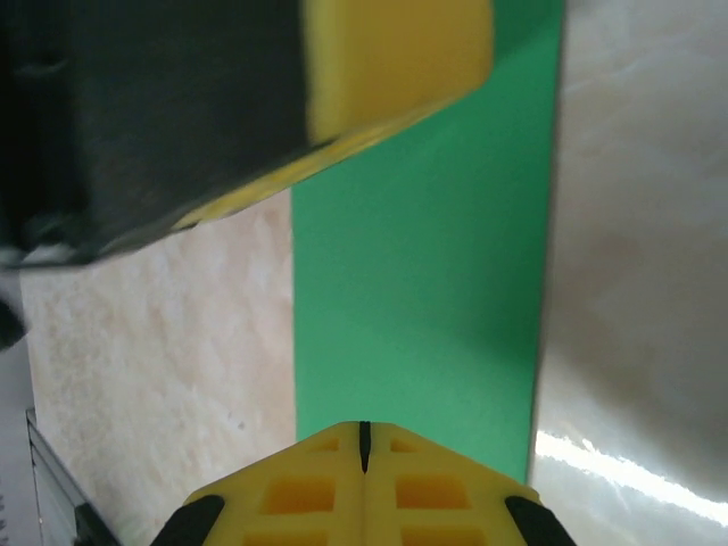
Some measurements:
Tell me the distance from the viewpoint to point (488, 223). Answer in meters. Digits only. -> 0.115
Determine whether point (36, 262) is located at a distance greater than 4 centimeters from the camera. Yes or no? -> Yes
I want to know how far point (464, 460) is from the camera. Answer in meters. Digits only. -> 0.074
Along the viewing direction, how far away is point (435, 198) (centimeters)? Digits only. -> 12.5
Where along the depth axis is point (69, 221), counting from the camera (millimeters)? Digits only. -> 67
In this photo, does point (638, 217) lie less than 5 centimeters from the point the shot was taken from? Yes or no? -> No
